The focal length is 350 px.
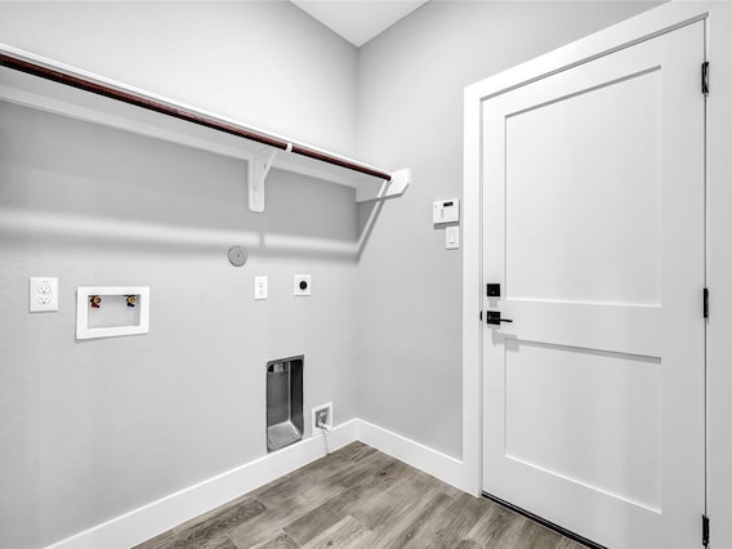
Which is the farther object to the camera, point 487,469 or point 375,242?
point 375,242

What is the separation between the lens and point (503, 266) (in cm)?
171

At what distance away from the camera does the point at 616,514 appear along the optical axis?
1.41 meters

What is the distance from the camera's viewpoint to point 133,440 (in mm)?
1386

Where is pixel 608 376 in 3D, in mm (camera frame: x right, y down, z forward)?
(976, 414, 1436)

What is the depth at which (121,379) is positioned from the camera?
4.45ft

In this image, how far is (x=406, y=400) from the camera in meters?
2.09

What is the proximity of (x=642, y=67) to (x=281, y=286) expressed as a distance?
5.99ft

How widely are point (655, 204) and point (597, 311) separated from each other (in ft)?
1.48

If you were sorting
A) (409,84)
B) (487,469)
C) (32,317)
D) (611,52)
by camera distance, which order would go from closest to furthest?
(32,317), (611,52), (487,469), (409,84)

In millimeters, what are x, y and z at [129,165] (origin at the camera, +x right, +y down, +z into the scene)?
(-976, -448, 1380)

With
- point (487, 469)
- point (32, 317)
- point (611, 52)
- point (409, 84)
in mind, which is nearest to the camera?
point (32, 317)

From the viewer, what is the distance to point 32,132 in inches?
45.8

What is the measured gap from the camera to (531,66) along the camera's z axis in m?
1.61

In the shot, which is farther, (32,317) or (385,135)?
(385,135)

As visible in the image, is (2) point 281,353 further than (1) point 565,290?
Yes

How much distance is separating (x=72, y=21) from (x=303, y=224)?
49.1 inches

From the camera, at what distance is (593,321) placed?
146 centimetres

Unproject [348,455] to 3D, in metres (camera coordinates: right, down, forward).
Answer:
(-0.11, 1.11, 2.12)

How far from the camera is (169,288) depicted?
58.7 inches

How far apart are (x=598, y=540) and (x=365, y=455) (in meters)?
1.17

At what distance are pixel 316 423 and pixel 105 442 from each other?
1.07 m

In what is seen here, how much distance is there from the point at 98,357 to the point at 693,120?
235 centimetres
